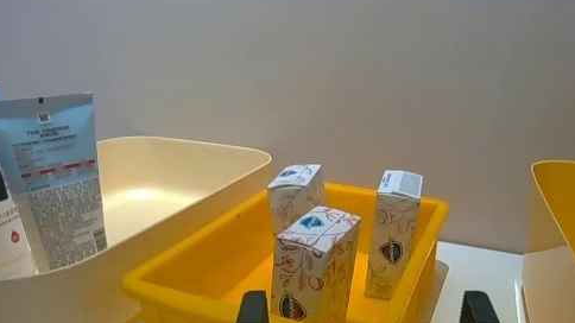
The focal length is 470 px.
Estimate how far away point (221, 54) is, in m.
0.553
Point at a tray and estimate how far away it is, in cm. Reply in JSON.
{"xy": [43, 322], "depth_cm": 30.3}
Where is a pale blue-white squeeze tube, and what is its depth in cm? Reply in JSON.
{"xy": [43, 135], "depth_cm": 33.5}
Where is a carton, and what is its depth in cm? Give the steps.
Location: (397, 211)
Edges: (385, 299), (402, 171)
Apparent size = √((402 − 385)² + (299 − 171)²) = 129 px
True size ≈ 11.1 cm
Distance from the camera = focal length × true size ÷ apparent size = 470 × 11.1 ÷ 129 = 40.4 cm
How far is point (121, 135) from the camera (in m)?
0.653
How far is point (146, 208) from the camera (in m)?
0.601
